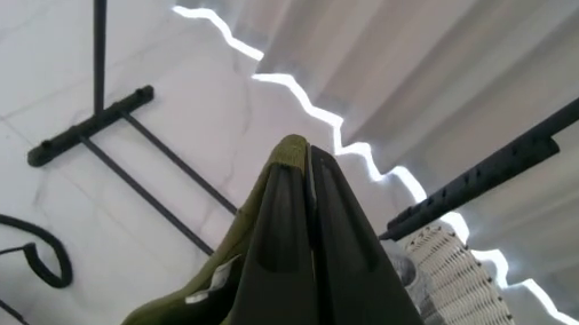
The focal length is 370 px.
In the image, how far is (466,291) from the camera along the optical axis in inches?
29.35

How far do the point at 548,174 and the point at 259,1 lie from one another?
3.594ft

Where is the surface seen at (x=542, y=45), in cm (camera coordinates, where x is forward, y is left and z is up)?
(95.0, -63.7, 29.5)

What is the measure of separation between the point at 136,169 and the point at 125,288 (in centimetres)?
32.6

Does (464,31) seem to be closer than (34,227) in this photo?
No

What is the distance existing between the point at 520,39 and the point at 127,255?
113.2 cm

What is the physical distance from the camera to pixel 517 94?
1.054 meters

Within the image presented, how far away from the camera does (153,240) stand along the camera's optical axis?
927 millimetres

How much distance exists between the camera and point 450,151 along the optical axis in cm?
126.2

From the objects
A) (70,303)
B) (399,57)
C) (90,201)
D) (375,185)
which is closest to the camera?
(70,303)

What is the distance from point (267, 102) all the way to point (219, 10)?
425mm

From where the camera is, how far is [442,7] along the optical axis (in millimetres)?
1033

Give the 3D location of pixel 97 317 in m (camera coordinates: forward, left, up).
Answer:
(0.783, 0.425, -0.344)

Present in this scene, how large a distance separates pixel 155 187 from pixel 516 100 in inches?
41.15

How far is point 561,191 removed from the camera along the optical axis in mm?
1141

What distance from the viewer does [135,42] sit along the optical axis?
1.249m

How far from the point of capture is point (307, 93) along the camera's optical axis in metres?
1.427

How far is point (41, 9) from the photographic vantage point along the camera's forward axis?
1.151 meters

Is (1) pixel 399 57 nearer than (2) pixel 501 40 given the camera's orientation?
No

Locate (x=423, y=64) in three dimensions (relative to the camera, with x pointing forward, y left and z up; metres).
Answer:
(1.128, -0.404, 0.294)

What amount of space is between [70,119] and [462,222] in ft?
4.486

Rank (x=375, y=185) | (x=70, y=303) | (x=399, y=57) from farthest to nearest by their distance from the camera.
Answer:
(x=375, y=185), (x=399, y=57), (x=70, y=303)
